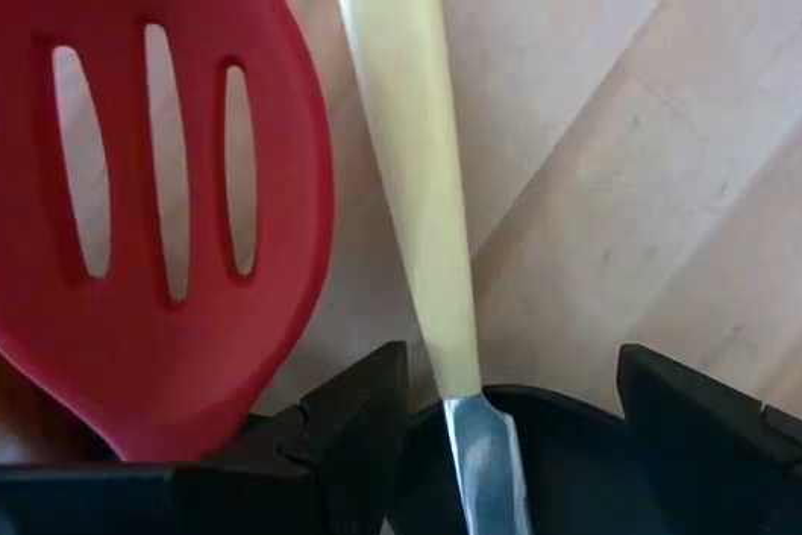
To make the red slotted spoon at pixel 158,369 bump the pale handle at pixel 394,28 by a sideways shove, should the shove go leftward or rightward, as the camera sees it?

rightward

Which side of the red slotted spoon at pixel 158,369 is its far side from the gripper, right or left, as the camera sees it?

left

